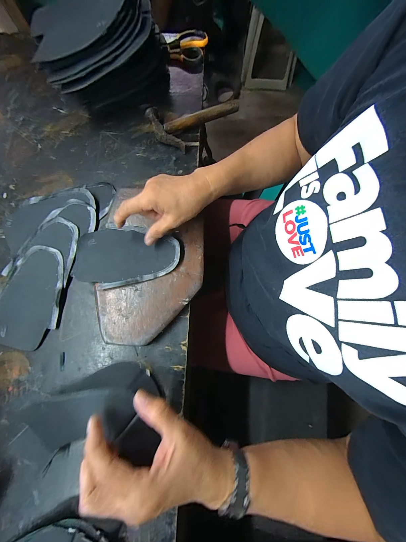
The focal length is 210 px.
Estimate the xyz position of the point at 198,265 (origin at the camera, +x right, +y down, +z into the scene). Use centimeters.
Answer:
(-0.7, -0.9, 33.7)

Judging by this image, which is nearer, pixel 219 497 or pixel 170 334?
pixel 219 497

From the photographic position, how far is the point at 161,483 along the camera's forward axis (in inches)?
7.22

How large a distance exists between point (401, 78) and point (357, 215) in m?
0.097

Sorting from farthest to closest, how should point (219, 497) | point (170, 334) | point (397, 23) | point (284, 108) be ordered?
point (284, 108), point (170, 334), point (219, 497), point (397, 23)

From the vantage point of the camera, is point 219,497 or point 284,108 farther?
point 284,108

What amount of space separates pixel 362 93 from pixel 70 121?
0.529m

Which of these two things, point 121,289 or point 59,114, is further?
point 59,114

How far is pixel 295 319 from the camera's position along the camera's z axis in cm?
22.3

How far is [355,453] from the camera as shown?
0.793 feet

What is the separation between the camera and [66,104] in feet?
1.462

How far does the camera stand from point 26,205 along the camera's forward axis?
0.381 m

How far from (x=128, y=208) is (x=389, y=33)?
0.968 ft

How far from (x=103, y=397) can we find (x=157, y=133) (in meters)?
0.443

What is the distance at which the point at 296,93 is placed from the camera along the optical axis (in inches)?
50.22

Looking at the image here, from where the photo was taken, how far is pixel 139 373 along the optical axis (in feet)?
1.027

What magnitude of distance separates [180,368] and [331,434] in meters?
0.436

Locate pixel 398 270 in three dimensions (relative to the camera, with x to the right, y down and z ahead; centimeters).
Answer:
(14.5, 0.0, 15.2)

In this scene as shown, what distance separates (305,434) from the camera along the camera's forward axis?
468mm

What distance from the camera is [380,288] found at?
0.529 feet

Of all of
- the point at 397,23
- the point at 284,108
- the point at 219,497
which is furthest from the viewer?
the point at 284,108

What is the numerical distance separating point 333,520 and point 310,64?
224.8cm

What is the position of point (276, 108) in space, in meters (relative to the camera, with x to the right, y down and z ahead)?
(0.457, -1.013, 1.264)
